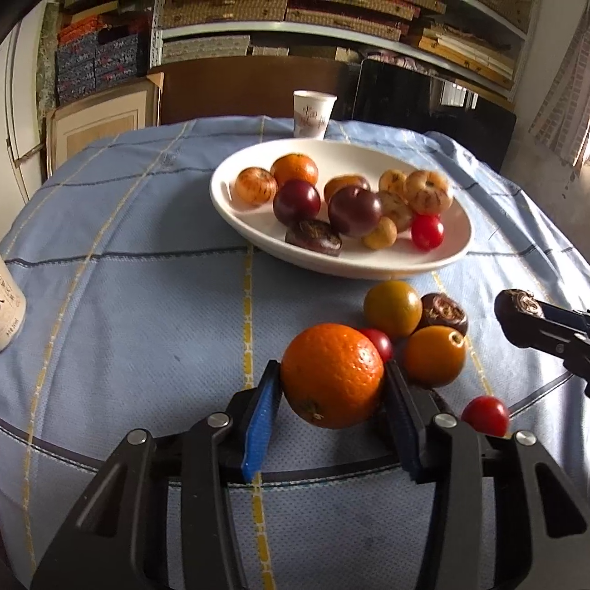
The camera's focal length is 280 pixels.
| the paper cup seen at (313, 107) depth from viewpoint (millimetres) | 372 |
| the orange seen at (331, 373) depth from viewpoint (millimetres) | 102 |
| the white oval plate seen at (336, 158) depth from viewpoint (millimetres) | 333 |
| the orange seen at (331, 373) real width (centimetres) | 4 |
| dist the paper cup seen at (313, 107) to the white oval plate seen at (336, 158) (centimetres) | 13 |
